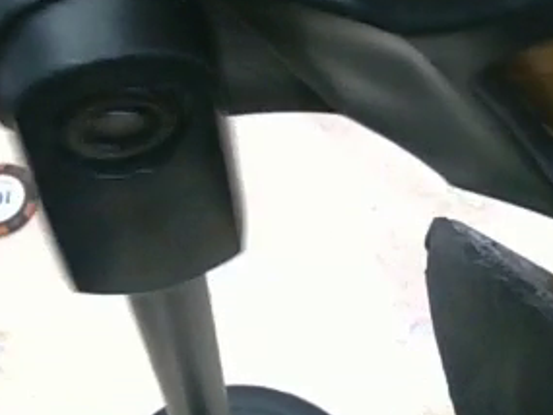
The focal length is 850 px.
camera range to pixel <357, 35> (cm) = 8
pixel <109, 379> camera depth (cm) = 36
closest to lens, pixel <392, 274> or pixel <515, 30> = pixel <515, 30>
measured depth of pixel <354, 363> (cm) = 36
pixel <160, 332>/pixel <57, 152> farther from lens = pixel <160, 332>
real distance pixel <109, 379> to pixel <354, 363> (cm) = 10
